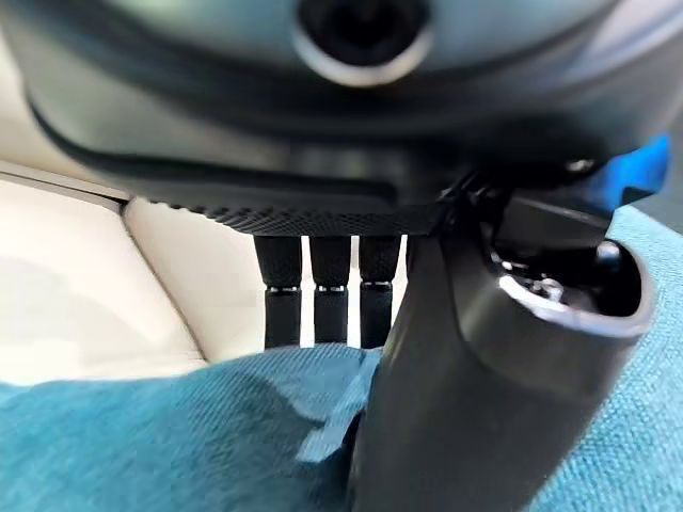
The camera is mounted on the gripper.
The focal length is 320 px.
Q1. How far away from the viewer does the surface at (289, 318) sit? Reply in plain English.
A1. 5.9 inches, roughly.

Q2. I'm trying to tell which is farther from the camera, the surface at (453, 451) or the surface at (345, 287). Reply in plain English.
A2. Probably the surface at (345, 287).

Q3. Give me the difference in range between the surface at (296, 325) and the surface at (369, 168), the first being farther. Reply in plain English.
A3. The gap is 3.6 inches.

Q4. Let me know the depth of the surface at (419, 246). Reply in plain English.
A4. Estimated at 3.1 inches.

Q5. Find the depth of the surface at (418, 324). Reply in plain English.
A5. Looks like 2.9 inches.

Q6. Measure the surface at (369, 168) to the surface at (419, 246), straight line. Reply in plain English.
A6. My estimate is 1.1 inches.

